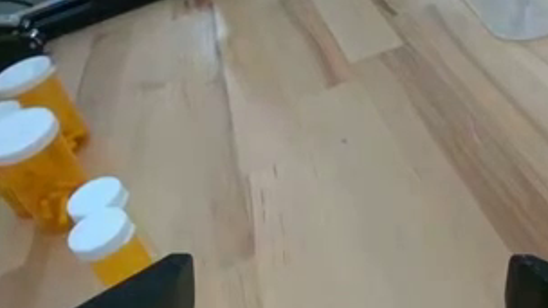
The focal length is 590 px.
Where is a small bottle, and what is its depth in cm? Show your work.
Location: (103, 242)
Endpoints: (83, 261), (136, 230)
Size in the image = √((136 − 83)² + (261 − 230)²) = 61 px
True size ≈ 2.4 cm
Depth = focal length × true size / size in the image = 590 × 2.4 / 61 = 23.2 cm
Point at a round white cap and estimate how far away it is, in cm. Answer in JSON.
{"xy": [31, 71], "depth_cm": 41.0}
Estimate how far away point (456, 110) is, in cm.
34.2
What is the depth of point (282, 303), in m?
0.264
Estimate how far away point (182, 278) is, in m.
0.097
